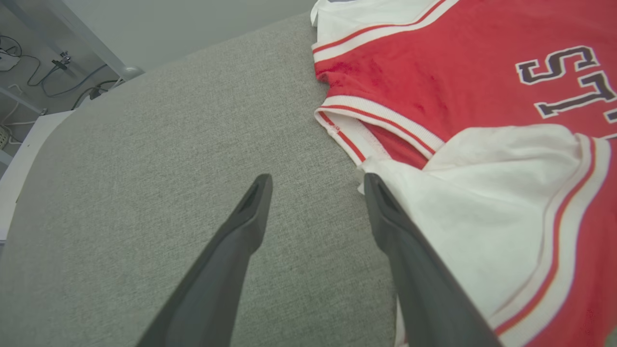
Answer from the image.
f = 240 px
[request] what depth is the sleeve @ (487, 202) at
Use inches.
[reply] I'd say 4.7 inches.
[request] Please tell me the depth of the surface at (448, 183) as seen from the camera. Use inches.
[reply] It's roughly 5.0 inches from the lens.
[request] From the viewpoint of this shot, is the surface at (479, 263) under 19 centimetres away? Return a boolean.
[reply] true
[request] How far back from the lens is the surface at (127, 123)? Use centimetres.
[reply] That's 22.7 centimetres.
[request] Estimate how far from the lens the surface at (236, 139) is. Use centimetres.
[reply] 18.8 centimetres from the camera.
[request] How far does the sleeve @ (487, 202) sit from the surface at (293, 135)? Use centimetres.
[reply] approx 12.7 centimetres
